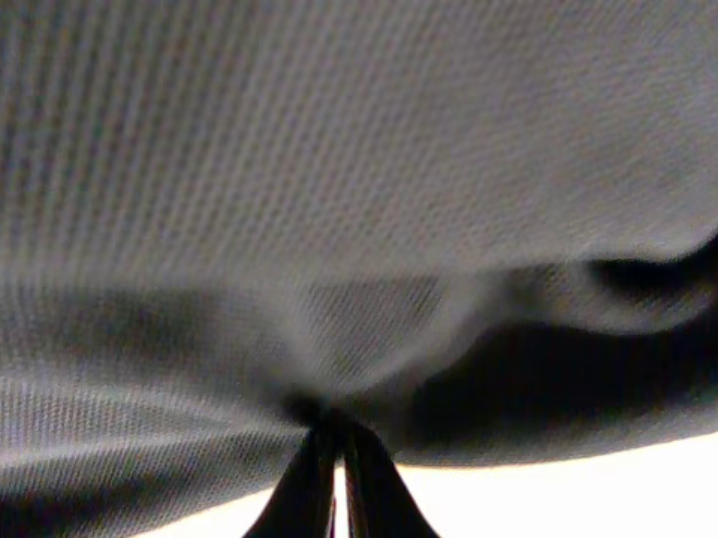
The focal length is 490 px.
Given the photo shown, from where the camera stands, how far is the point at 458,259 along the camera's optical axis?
0.070m

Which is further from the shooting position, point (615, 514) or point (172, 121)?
point (615, 514)

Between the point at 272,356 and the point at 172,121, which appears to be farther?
the point at 272,356

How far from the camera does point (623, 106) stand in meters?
0.061

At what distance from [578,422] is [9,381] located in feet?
0.326

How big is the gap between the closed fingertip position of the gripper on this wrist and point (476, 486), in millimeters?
54

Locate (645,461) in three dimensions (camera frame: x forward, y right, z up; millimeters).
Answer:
(148, 87, -59)

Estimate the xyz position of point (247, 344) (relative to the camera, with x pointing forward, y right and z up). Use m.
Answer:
(0.075, -0.017, -0.012)

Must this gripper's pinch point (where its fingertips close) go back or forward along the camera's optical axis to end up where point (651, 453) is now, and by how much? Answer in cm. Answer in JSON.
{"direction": "forward", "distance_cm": 5.1}

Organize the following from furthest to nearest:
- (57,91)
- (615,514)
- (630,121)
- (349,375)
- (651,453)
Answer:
(615,514) > (651,453) > (349,375) > (630,121) > (57,91)

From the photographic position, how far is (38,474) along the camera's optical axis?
0.292 feet

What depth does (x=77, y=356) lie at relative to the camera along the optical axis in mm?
66

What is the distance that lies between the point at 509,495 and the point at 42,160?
0.141 m

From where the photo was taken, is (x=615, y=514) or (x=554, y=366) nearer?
(x=554, y=366)

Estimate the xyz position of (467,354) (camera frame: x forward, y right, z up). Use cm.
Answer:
(9.5, 2.1, -1.7)

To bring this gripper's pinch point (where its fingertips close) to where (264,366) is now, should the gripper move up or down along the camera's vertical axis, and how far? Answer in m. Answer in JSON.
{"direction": "up", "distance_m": 0.018}

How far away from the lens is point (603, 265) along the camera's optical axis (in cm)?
8.6

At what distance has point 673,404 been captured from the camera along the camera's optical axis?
0.099 m

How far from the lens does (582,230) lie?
0.073m

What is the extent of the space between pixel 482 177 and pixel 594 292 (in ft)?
0.132

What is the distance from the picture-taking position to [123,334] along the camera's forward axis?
2.63 inches

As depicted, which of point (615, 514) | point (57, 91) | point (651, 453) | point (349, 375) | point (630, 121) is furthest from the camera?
point (615, 514)

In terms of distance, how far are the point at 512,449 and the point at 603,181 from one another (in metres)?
0.058

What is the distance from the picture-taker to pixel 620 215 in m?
0.074

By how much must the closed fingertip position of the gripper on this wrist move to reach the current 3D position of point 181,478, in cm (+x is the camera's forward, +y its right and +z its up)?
(0.4, -3.5, -0.9)

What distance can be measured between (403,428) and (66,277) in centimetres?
6.8

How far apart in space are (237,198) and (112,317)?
0.085 ft
